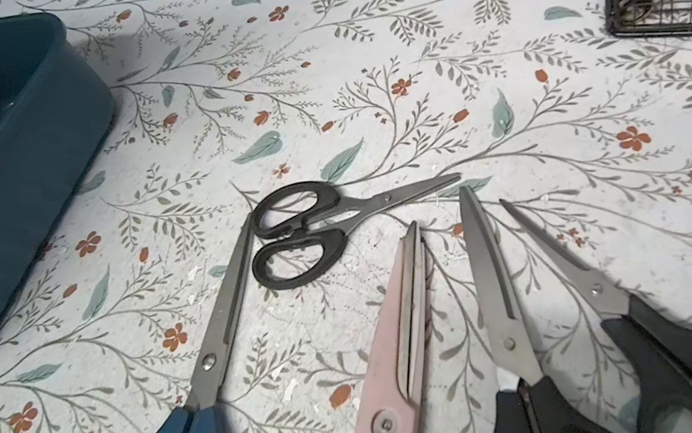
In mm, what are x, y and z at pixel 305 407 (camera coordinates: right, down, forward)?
(-16, 81, 245)

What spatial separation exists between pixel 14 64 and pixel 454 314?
0.384m

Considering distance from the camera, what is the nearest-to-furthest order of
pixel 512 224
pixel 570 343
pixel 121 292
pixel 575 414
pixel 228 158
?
pixel 575 414 < pixel 570 343 < pixel 512 224 < pixel 121 292 < pixel 228 158

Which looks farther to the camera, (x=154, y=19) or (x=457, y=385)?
(x=154, y=19)

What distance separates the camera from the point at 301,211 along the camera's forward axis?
302 millimetres

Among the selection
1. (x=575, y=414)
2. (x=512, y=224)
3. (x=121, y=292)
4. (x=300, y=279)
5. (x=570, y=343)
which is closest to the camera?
(x=575, y=414)

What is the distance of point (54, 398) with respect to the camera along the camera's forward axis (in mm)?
308

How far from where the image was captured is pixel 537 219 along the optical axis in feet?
0.784

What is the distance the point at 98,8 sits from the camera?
52.4 cm

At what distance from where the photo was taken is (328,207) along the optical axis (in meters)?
0.289

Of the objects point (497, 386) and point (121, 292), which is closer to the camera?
point (497, 386)

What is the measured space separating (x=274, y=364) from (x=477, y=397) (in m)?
0.102

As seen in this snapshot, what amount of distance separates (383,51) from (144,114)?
0.187 metres

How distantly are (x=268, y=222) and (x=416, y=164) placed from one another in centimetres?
9.1

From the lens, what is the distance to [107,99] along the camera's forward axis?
408 mm

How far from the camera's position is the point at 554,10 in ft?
0.976

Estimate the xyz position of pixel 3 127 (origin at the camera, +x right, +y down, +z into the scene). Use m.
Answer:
(-0.195, -0.050, 0.334)

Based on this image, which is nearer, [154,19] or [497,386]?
[497,386]

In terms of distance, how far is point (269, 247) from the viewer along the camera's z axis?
29.0cm

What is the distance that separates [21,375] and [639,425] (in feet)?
1.060

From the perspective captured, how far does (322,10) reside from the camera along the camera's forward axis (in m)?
0.389

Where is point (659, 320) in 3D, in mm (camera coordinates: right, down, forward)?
(125, 39, 188)

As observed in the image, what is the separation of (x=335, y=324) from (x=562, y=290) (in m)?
0.110
